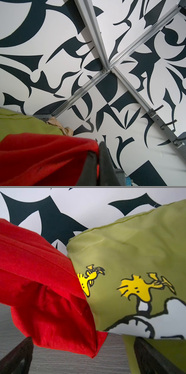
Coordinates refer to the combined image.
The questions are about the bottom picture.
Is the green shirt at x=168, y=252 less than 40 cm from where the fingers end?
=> Yes.
